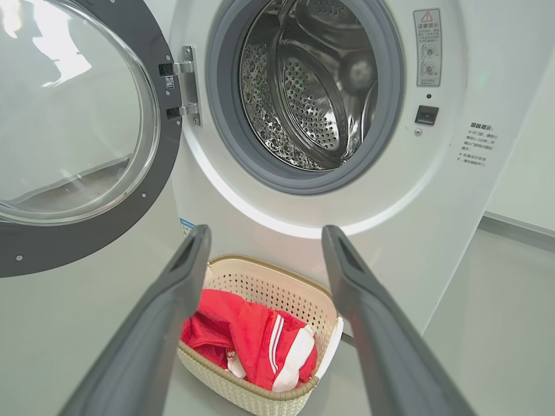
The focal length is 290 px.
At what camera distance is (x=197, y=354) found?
368 mm

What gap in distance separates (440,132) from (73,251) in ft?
1.736

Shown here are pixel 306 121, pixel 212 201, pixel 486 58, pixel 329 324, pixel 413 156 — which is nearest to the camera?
pixel 486 58

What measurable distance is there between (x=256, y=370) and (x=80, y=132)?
0.429 metres

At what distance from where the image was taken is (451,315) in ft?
2.120

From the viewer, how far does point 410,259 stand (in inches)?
16.18

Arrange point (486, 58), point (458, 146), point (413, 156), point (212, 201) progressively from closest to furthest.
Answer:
point (486, 58), point (458, 146), point (413, 156), point (212, 201)

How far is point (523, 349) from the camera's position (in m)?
0.585

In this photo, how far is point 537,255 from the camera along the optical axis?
843mm

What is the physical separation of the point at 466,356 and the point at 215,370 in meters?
0.493

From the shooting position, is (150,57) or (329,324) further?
(329,324)

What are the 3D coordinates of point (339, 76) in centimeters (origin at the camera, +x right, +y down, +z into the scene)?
(14.7, -31.6, 69.4)

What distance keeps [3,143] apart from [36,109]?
0.055 m

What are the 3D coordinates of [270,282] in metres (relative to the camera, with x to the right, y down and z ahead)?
(-0.013, 0.144, 0.557)

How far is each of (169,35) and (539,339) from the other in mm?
918

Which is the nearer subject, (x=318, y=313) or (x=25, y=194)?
(x=25, y=194)

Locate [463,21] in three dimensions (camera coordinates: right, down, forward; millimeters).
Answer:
(173, -173, 269)

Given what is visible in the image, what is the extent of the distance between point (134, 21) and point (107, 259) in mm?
594

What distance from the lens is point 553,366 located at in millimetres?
555

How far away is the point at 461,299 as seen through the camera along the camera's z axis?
0.690 metres

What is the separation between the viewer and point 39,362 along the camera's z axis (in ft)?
1.584

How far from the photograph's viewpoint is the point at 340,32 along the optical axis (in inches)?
24.97
